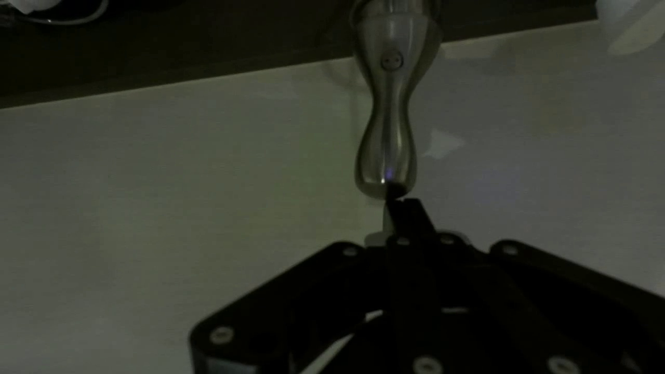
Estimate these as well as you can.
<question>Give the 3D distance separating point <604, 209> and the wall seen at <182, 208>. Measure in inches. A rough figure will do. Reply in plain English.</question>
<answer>The real-world distance between point <604, 209> and the wall seen at <182, 208> is approximately 13 inches.</answer>
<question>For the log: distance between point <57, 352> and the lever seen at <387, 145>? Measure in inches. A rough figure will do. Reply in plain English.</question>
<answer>Straight-line distance, point <57, 352> to the lever seen at <387, 145>: 14 inches.</answer>
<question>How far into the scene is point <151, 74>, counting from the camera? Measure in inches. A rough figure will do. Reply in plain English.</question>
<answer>From where the picture was taken, point <151, 74> is about 14 inches away.</answer>
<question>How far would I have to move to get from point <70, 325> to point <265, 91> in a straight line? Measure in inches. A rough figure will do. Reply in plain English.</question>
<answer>The straight-line distance between point <70, 325> and point <265, 91> is 10 inches.</answer>
